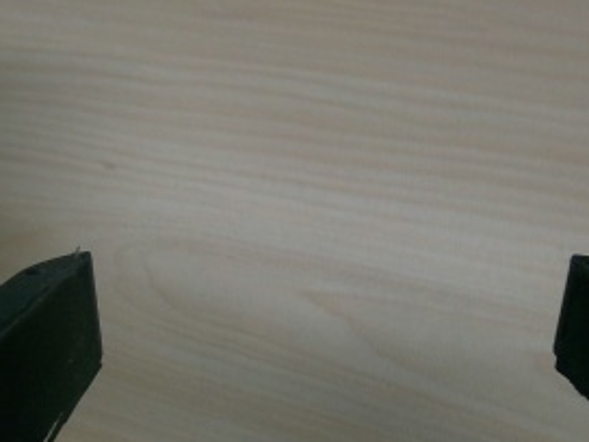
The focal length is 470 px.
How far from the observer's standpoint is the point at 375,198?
20.9 centimetres

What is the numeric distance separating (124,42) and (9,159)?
3.64 inches

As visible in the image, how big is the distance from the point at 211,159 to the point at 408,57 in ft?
0.38

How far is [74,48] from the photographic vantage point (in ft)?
0.89

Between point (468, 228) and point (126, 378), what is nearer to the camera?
point (126, 378)

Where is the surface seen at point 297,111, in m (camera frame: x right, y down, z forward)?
(0.001, -0.054, 0.233)

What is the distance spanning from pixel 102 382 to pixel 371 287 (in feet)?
0.36

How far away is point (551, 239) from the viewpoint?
195mm

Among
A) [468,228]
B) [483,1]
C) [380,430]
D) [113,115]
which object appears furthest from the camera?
[483,1]

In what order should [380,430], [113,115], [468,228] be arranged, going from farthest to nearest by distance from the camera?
[113,115], [468,228], [380,430]

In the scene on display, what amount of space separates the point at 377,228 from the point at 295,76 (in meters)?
0.10

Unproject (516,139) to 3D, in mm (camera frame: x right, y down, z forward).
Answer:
(102, -37, 219)

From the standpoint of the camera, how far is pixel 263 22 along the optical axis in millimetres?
271

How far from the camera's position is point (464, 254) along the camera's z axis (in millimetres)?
193

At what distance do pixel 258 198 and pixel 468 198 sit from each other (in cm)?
9.2

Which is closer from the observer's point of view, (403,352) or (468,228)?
(403,352)

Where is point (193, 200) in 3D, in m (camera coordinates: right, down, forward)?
(-0.046, -0.009, 0.213)

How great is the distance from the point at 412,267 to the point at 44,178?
176 mm

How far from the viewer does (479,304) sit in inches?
7.21

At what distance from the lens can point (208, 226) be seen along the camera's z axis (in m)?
0.21

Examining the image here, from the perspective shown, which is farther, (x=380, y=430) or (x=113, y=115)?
(x=113, y=115)

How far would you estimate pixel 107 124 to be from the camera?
239mm

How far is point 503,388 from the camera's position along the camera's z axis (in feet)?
0.55
